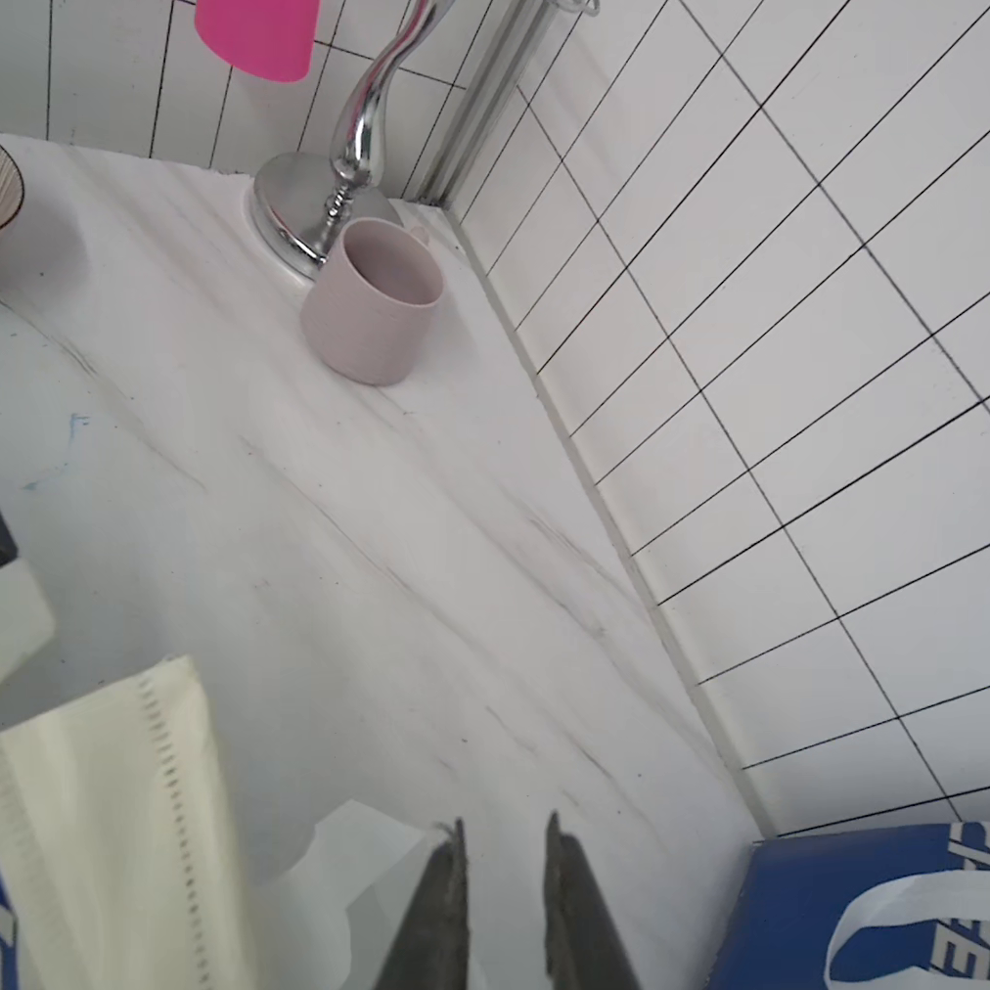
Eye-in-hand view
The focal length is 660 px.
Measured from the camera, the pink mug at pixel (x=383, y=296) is 50.4 centimetres away.
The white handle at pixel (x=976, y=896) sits 35.4 centimetres from the camera.
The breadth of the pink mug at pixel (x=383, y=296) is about 9.4 centimetres.
